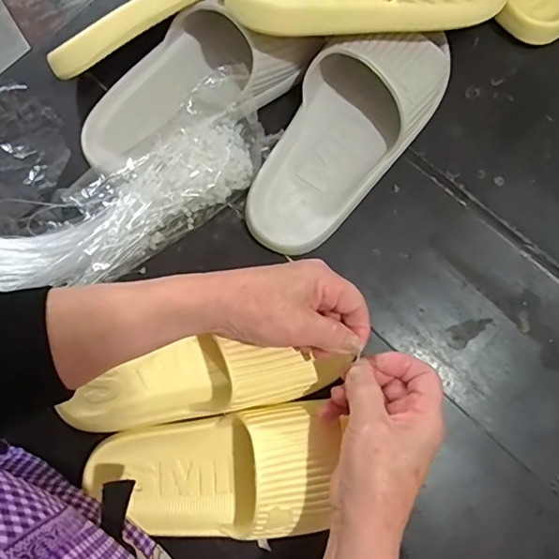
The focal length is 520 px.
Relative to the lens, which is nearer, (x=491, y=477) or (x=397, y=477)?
(x=397, y=477)

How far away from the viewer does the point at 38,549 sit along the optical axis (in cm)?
21.4

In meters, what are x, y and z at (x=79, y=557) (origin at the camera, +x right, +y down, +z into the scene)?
(-0.088, 0.123, 0.231)

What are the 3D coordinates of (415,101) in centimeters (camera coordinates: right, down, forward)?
(11.4, -14.9, 44.0)

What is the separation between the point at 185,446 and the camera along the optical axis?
1.370 ft

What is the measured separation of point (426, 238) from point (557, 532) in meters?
0.267

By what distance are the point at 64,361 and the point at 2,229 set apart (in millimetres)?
179

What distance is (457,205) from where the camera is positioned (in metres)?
0.479

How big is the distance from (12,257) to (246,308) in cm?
22.8

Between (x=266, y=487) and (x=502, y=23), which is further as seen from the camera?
(x=502, y=23)

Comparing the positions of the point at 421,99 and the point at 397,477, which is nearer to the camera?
the point at 397,477

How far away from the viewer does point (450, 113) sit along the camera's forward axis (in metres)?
0.499

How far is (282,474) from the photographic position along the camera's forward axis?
37.3 centimetres

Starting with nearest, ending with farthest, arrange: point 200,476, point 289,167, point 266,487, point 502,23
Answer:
point 266,487
point 200,476
point 289,167
point 502,23

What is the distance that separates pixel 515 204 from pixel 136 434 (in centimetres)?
38.9

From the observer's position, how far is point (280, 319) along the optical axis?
33.9cm

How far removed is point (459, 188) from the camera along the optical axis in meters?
0.484

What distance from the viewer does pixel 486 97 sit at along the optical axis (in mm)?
503

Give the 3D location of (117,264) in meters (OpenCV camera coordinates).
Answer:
(-0.134, -0.013, 0.433)

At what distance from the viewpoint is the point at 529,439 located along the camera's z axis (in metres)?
0.446

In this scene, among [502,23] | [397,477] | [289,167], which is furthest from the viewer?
[502,23]

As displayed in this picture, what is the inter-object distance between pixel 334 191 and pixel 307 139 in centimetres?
5.4

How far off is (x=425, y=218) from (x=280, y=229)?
0.449 feet
